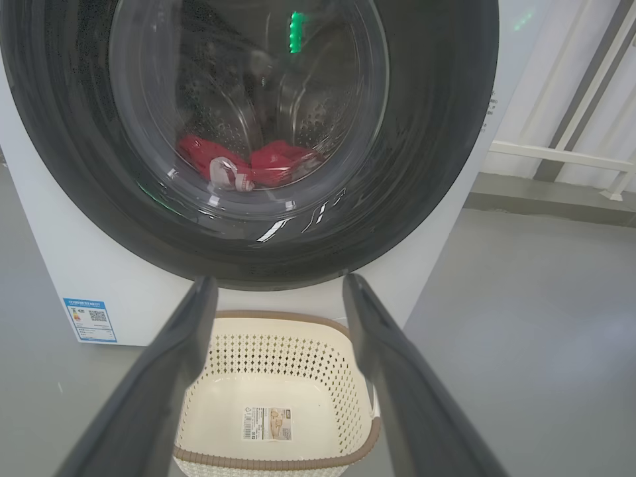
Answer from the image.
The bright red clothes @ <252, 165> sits 50 cm from the camera.
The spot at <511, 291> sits 98 cm from the camera.
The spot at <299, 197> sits 46 cm from the camera.
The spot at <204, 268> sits 43 cm from the camera.
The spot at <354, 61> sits 39 cm from the camera.
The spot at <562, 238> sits 134 cm from the camera.
